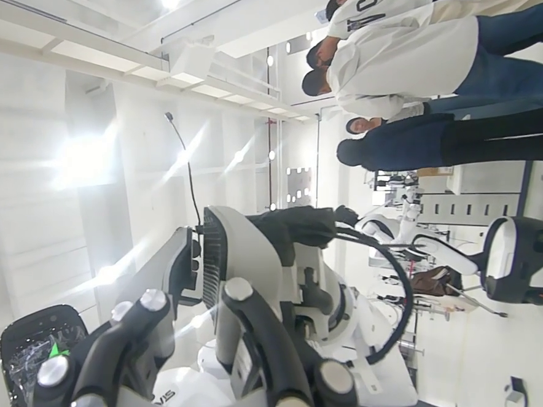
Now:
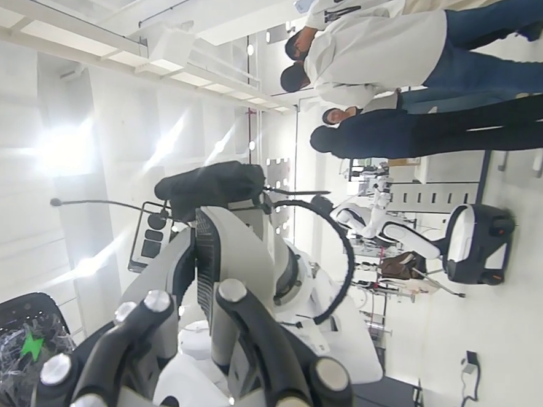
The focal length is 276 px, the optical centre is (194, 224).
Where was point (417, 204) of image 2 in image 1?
[450, 215]
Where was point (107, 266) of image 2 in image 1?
[126, 274]
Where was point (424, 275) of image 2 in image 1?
[459, 292]
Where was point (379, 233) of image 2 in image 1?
[409, 246]
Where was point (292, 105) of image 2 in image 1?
[313, 114]
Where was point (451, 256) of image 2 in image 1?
[490, 273]
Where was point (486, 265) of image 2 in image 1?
[531, 283]
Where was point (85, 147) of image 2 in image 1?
[107, 158]
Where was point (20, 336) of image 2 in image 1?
[46, 347]
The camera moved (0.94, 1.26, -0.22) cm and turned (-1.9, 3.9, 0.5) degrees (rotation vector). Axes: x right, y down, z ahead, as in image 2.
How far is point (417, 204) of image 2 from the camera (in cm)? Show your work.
Same point in image 1: (450, 215)
Lens distortion: small
With the camera's turn undone = (450, 215) rotated by (1.9, -3.9, -0.5) degrees = (417, 205)
Parallax in y = 205 - 204 = 1 px, too small to triangulate
Depth by eye ≈ 303.8 cm
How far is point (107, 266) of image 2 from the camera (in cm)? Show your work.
Same point in image 1: (126, 274)
Lens distortion: small
With the camera's turn undone = (126, 274) rotated by (1.9, -3.9, -0.5) degrees = (107, 266)
Parallax in x = 107 - 107 = 0 px, too small to triangulate
Depth by eye ≈ 583.4 cm
